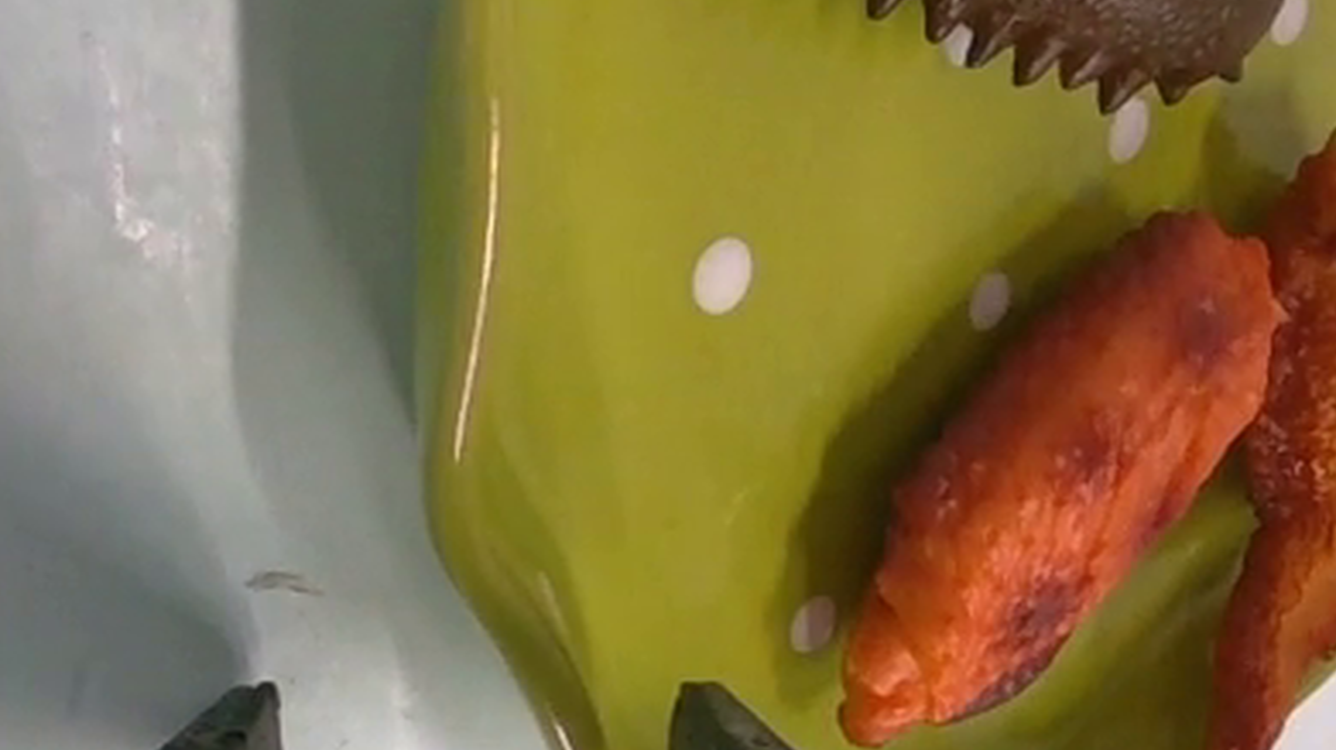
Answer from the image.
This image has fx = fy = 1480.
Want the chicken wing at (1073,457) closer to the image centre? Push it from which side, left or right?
right
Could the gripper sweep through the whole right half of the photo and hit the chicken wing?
yes
